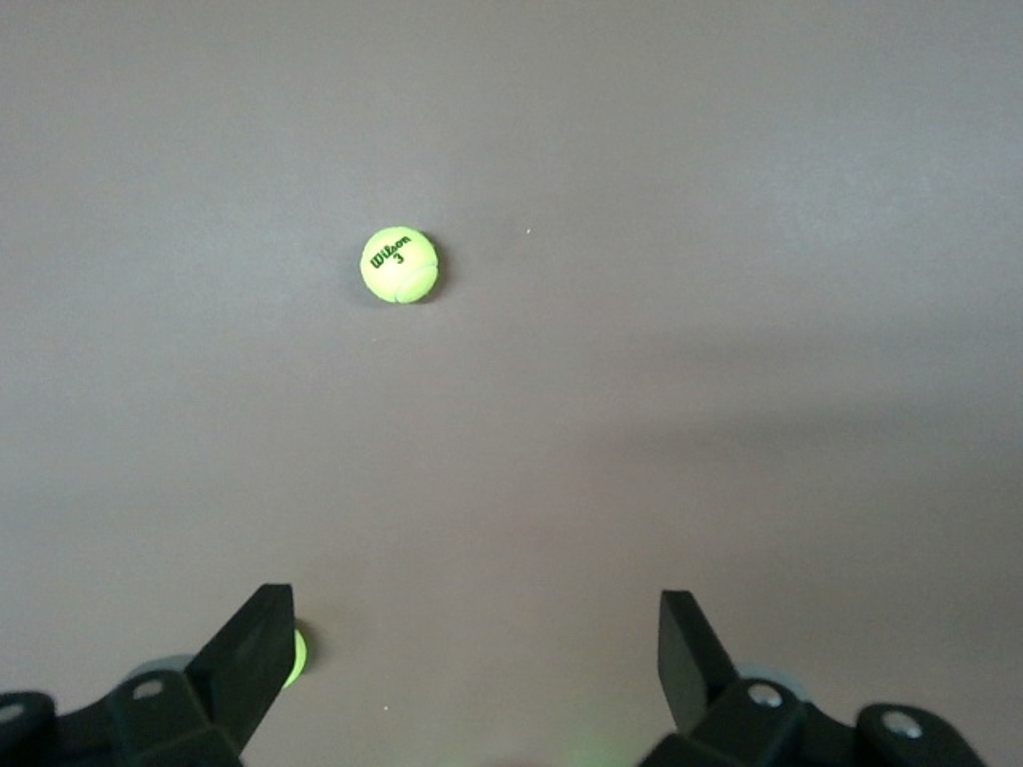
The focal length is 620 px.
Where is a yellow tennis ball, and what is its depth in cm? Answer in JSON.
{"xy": [400, 256], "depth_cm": 54.4}
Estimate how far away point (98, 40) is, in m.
0.568
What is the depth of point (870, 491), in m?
0.627
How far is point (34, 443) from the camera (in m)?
0.635
